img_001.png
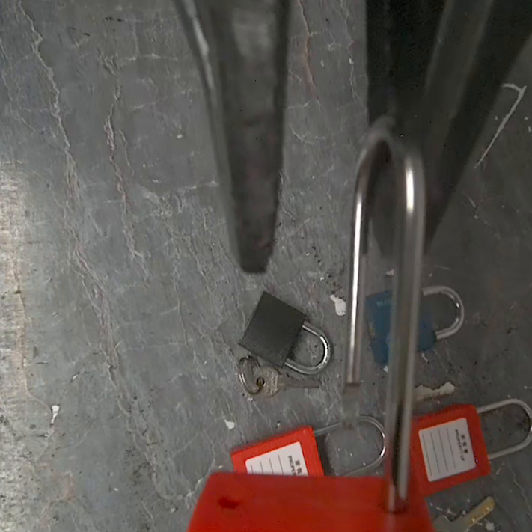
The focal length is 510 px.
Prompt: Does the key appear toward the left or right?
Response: right

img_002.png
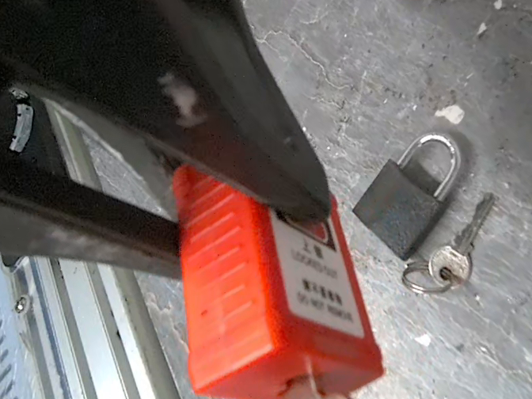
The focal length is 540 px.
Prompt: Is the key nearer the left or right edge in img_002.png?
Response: right

